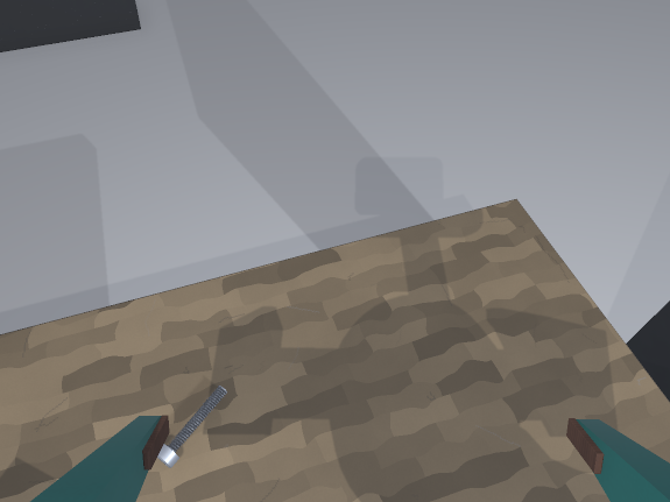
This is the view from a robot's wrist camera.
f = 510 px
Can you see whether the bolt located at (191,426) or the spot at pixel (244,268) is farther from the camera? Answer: the spot at pixel (244,268)
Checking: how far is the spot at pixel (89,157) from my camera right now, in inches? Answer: 53.2 inches
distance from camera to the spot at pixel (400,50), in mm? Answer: 1668 millimetres
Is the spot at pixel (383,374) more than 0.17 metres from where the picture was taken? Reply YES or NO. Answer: YES
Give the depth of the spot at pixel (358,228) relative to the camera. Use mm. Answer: 1218 millimetres
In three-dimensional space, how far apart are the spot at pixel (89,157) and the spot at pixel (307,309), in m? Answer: 1.258 metres
